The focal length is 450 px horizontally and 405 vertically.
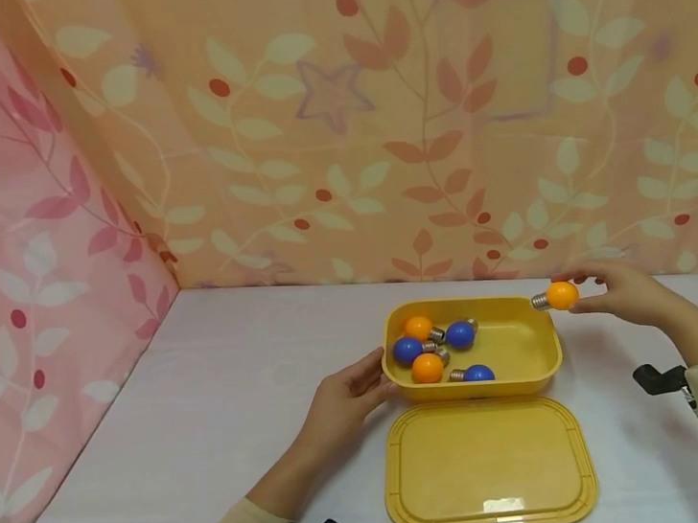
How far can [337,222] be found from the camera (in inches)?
28.93

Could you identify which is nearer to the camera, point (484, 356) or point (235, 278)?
point (484, 356)

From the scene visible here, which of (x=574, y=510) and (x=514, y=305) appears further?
(x=514, y=305)

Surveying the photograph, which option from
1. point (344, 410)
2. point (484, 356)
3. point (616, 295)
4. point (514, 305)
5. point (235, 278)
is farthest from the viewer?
point (235, 278)

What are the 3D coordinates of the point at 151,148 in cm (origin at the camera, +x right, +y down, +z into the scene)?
(-25.4, -16.9, 67.1)

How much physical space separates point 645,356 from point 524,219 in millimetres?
300

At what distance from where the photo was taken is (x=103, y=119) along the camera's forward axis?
2.136 feet

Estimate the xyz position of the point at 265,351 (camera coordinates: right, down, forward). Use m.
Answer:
(-0.123, 0.154, 0.749)

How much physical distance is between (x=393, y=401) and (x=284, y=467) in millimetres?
181

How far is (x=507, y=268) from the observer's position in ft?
2.522

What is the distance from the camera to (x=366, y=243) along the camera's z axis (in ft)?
2.498

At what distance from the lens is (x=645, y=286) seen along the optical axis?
440 mm

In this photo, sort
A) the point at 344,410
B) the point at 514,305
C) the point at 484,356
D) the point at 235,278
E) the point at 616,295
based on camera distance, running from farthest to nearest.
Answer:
the point at 235,278 → the point at 514,305 → the point at 484,356 → the point at 344,410 → the point at 616,295

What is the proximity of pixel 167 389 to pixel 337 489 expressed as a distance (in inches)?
11.74

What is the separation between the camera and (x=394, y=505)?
20.70 inches

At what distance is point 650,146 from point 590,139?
0.313ft

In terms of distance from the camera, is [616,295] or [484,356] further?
[484,356]

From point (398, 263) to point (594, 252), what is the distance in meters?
0.342

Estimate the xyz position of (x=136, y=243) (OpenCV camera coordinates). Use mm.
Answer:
(-311, -31, 777)

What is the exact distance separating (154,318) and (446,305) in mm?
470

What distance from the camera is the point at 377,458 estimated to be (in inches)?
22.11

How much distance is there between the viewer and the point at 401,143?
61.3cm

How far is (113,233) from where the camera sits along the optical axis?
723 mm
